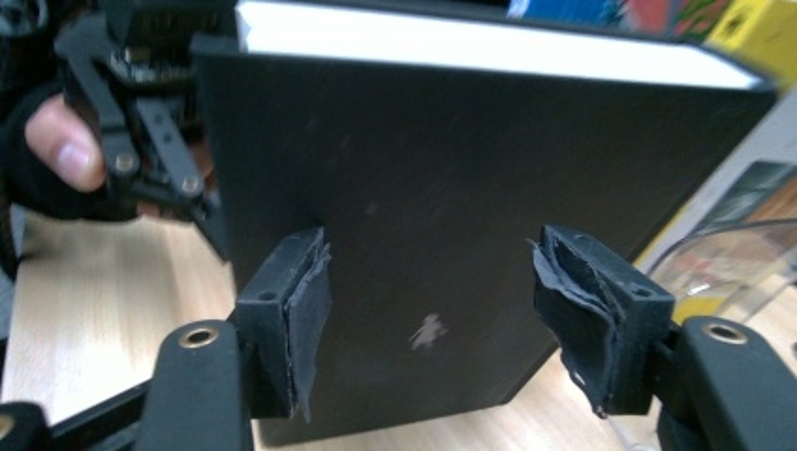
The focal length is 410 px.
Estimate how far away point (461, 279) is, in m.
0.148
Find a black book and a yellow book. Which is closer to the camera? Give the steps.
Black book: at (429, 130), depth ≈ 10.2 cm
Yellow book: at (754, 32), depth ≈ 15.6 cm
Depths: 10.2 < 15.6
Closer: black book
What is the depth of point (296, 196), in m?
0.105
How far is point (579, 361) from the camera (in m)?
0.079
